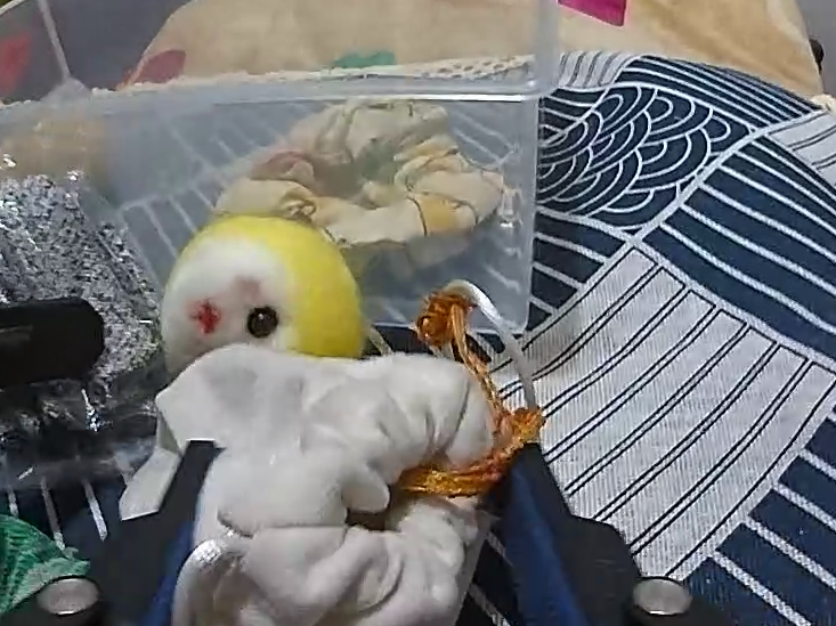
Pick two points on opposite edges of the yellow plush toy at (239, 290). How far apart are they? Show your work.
Real size ≈ 4.2 cm
Edge pixels: (163, 297), (354, 282)
Size in pixels = sqrt((354 - 163)^2 + (297 - 282)^2) = 192 px
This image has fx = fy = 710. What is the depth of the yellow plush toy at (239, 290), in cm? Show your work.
Depth = focal length * real size / size in pixels = 710 * 4.2 / 192 = 15.5 cm
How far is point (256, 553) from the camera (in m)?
0.092
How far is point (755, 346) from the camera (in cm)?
15.4
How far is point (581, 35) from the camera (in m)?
0.596
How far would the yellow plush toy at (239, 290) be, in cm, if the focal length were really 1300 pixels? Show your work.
Depth = focal length * real size / size in pixels = 1300 * 4.2 / 192 = 28.4 cm
